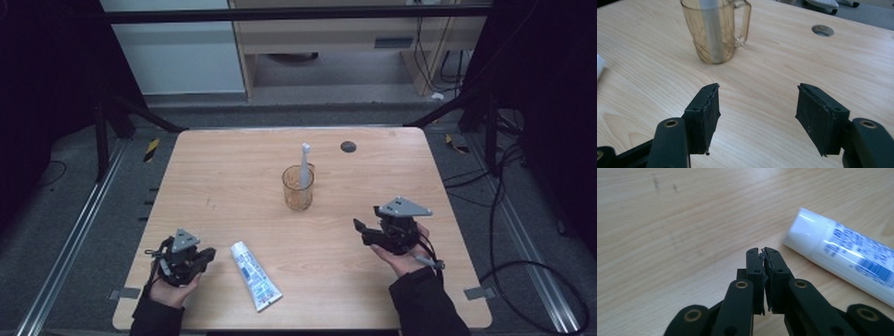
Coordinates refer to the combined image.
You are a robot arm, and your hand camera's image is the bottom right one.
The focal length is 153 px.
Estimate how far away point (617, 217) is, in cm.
17.0
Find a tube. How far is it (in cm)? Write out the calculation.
Position in the image: (843, 253)
Edge pixels: (837, 275), (860, 235)
Size in the image = √((860 - 837)² + (275 - 235)²) = 46 px
True size ≈ 3.7 cm
Depth = focal length · true size / size in the image = 153 · 3.7 / 46 = 12.3 cm
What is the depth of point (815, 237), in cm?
12.0
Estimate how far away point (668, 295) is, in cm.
13.3
